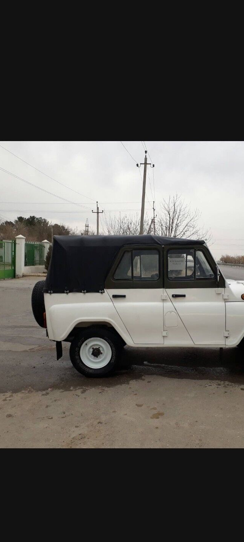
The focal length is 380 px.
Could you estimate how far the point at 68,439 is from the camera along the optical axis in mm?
3676

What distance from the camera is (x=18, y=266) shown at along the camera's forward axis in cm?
2193

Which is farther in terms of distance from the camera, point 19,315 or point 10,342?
point 19,315

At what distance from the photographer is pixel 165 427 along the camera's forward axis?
151 inches

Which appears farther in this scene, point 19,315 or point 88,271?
point 19,315

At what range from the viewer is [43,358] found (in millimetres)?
6793

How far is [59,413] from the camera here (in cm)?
433

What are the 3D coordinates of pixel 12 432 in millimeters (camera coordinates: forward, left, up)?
(3888, 1139, -1680)

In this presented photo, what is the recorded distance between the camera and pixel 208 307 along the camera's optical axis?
5218mm

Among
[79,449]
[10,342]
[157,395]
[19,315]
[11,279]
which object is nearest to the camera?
[79,449]

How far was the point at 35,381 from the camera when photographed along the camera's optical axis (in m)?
5.57

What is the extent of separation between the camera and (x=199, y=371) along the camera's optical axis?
5732 millimetres

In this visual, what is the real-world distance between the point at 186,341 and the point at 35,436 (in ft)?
8.02

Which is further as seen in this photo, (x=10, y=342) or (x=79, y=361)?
(x=10, y=342)

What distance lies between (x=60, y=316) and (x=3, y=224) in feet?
236

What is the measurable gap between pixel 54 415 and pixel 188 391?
1.76 m

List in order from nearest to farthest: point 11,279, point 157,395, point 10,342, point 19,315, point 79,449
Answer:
point 79,449, point 157,395, point 10,342, point 19,315, point 11,279

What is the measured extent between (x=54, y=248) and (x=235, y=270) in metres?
37.1

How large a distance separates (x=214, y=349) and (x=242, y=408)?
290 centimetres

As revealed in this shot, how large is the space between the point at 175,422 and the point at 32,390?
2204 millimetres

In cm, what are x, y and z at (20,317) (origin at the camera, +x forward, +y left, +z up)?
(1036, 277, -128)

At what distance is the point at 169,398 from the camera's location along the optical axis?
464 cm

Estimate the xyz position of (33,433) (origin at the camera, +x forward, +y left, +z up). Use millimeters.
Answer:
(3828, 907, -1675)
